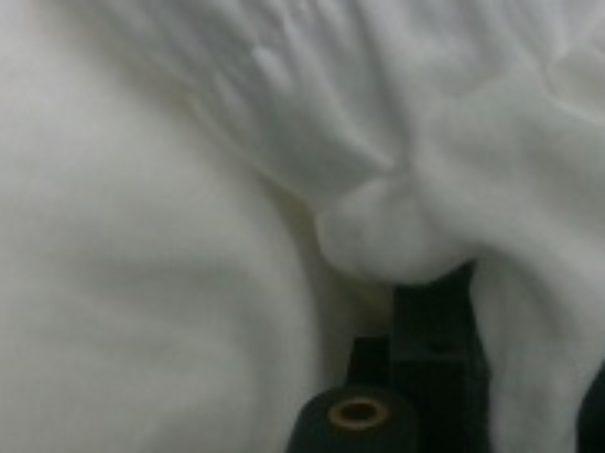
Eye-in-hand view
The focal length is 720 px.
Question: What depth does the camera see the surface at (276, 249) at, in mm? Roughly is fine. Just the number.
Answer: 123

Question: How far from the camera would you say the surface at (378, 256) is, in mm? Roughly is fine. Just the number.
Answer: 99

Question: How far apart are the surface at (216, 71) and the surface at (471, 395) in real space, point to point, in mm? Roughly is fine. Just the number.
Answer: 70

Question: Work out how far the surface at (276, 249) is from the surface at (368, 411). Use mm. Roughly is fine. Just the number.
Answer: 51

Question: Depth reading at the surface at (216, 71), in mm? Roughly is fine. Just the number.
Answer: 123

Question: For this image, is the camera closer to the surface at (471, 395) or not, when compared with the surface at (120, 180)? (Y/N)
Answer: Y

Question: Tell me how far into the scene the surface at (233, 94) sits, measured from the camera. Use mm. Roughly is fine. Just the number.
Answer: 121

